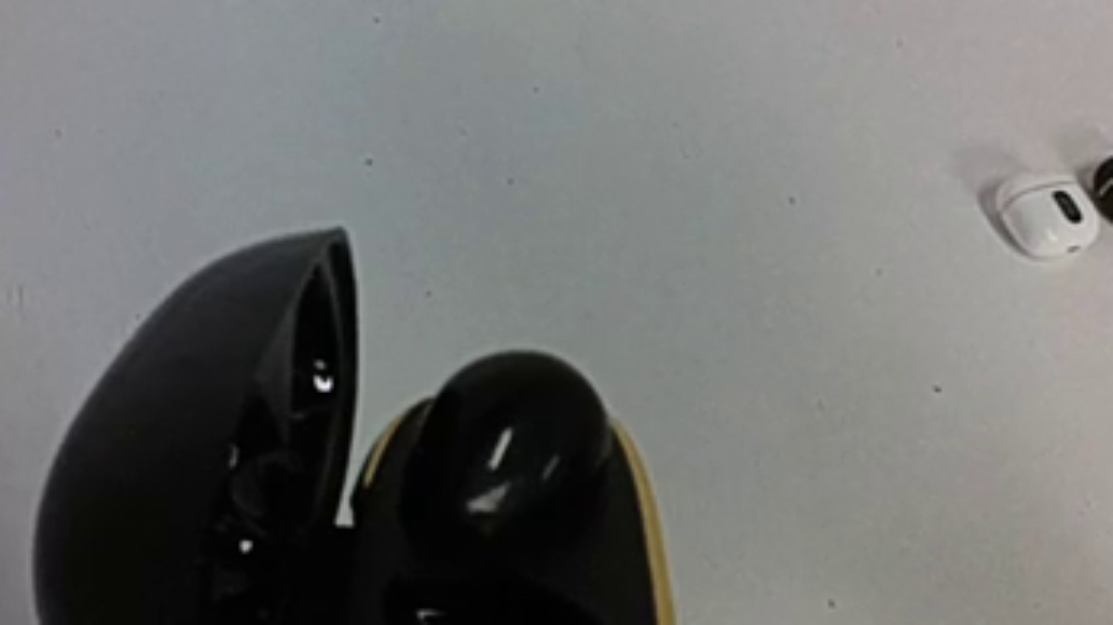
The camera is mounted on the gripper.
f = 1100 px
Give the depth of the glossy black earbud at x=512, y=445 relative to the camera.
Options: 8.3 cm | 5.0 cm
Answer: 8.3 cm
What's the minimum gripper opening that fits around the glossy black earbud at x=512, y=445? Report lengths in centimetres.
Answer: 1.6 cm
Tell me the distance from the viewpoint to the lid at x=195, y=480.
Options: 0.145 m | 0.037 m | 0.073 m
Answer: 0.073 m
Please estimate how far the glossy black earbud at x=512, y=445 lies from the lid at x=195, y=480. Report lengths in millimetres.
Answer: 24 mm
